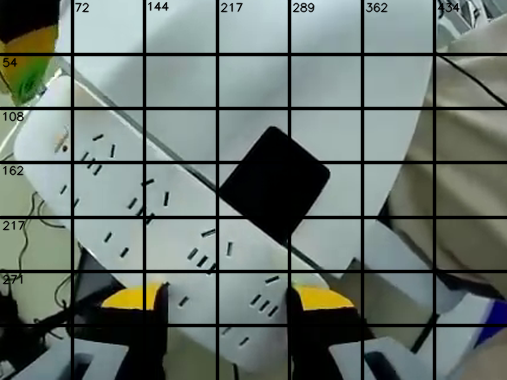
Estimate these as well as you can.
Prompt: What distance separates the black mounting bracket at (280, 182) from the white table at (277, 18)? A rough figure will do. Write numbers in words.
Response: One hundred thirty-five millimetres

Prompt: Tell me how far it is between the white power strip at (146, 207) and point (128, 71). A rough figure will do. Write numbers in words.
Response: Ninety-eight millimetres

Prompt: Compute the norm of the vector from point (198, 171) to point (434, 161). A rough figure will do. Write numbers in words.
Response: Two hundred ninety-eight millimetres

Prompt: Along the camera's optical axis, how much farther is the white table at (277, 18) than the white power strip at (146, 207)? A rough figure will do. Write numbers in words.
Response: Forty-five millimetres

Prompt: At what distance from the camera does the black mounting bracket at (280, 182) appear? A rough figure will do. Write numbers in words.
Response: One hundred forty-eight millimetres

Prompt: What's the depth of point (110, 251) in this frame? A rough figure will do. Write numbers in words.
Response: One hundred eighteen millimetres

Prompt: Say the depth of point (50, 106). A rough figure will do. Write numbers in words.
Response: One hundred seventeen millimetres

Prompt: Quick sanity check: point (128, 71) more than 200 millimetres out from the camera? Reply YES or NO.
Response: NO

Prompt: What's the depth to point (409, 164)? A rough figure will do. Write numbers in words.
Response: Two hundred ninety-five millimetres

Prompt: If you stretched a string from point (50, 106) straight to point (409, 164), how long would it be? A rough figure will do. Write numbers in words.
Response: Three hundred ninety-four millimetres

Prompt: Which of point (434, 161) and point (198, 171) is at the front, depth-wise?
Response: Point (198, 171)

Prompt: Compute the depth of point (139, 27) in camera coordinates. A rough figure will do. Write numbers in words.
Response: One hundred forty-seven millimetres

